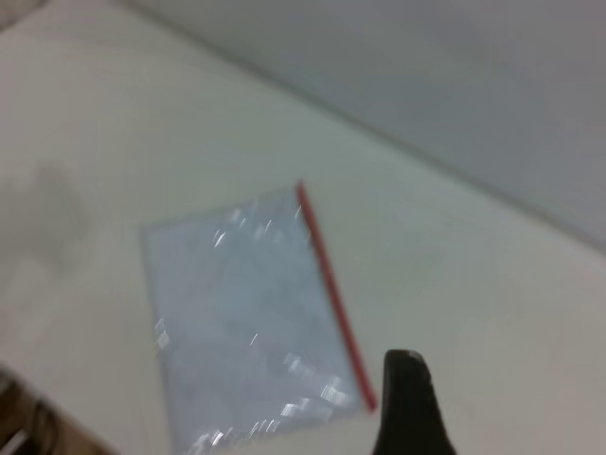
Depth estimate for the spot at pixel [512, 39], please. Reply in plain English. 23.6 inches from the camera.
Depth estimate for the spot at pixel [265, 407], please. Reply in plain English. 26.3 inches from the camera.
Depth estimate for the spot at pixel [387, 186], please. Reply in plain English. 33.0 inches from the camera.
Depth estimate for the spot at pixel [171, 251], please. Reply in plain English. 30.4 inches from the camera.
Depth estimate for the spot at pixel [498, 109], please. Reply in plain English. 26.8 inches from the camera.
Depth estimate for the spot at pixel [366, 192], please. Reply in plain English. 32.7 inches from the camera.
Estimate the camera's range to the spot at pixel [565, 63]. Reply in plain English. It's about 22.9 inches away.
